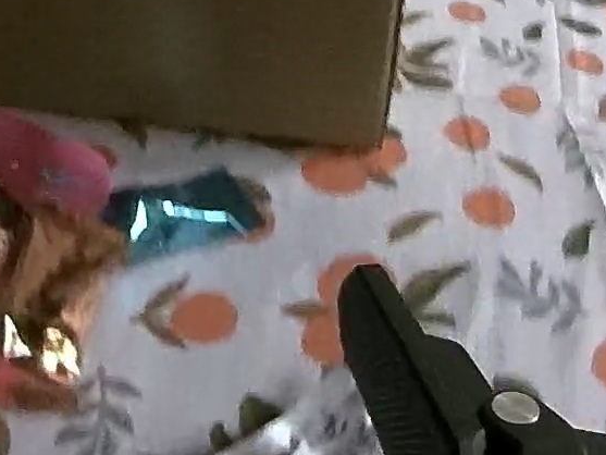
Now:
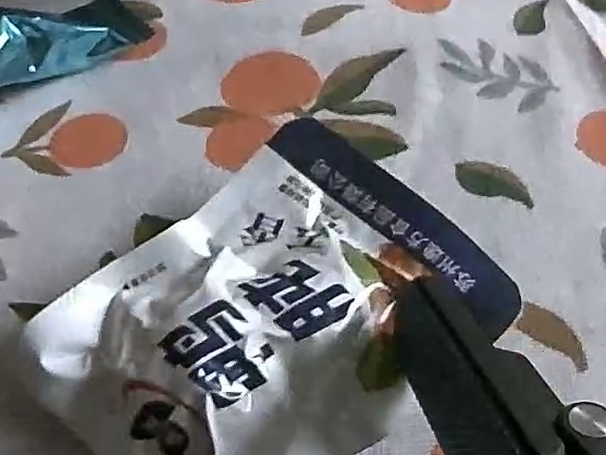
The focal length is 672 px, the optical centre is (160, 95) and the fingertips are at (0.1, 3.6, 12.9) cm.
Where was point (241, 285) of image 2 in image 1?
out of view
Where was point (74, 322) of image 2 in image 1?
out of view
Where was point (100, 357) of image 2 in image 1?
out of view
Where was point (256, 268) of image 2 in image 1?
out of view
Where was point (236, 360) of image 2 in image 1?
out of view
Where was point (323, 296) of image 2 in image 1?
out of view
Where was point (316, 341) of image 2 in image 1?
out of view
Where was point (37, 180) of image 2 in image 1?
[160, 348]
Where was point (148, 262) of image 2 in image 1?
[246, 452]
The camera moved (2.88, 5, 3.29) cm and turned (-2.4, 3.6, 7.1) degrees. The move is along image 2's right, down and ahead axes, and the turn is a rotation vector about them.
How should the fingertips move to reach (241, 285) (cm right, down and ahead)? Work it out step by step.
Same point in image 1: out of view, so can't triangulate
Estimated depth ≈ 12.2 cm
Right of the camera ≈ 1.5 cm
Down from the camera ≈ 3.6 cm
Offset = (right, down, depth) − fingertips = (1.5, 3.6, 12.2) − (0.1, 3.6, 12.9) = (1.4, 0.0, -0.7) cm
Would closing now pinch that exact spot? yes
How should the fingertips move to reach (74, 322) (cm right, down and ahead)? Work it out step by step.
Same point in image 1: out of view, so can't triangulate
Estimated depth ≈ 12.4 cm
Right of the camera ≈ -1.7 cm
Down from the camera ≈ 4.4 cm
Offset = (right, down, depth) − fingertips = (-1.7, 4.4, 12.4) − (0.1, 3.6, 12.9) = (-1.8, 0.8, -0.5) cm
Would closing now pinch that exact spot? yes
